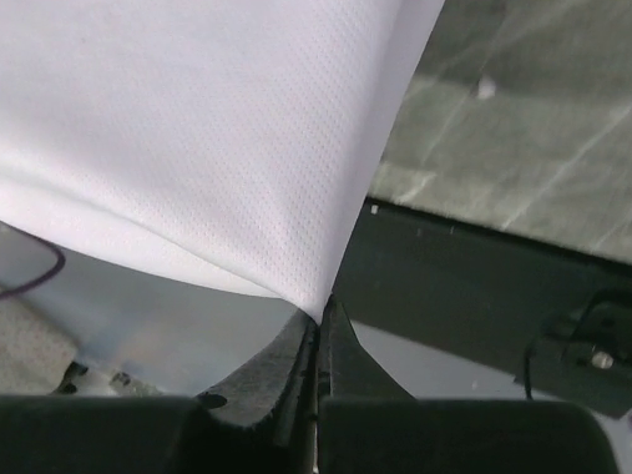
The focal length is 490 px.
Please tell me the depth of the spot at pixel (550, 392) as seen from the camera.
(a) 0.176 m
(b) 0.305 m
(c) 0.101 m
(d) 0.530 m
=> b
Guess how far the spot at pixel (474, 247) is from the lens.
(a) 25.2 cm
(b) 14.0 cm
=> a
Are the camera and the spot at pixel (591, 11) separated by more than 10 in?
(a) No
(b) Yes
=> a
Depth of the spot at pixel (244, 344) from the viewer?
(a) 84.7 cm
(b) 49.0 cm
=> b
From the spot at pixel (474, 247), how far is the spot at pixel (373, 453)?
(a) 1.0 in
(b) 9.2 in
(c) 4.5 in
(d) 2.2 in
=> b
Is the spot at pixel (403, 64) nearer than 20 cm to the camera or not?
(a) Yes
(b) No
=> a
